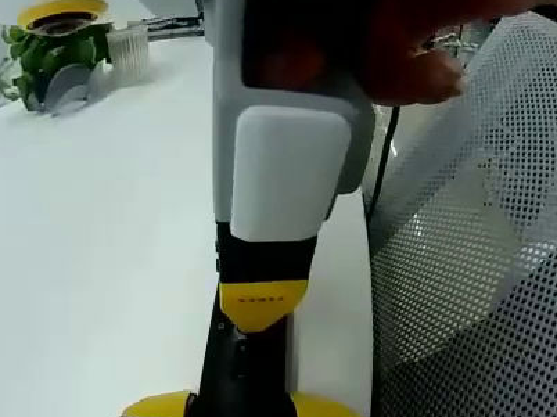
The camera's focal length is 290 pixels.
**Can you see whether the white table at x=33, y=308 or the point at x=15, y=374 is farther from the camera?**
white table at x=33, y=308

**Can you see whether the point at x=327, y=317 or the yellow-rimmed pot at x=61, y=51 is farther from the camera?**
yellow-rimmed pot at x=61, y=51

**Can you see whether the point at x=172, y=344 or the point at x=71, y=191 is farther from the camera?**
point at x=71, y=191

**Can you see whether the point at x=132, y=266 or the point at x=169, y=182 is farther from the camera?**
point at x=169, y=182

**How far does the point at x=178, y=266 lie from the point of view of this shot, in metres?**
0.171

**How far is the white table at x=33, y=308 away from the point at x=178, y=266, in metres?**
0.105

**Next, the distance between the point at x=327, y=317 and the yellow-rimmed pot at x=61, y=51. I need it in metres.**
0.628

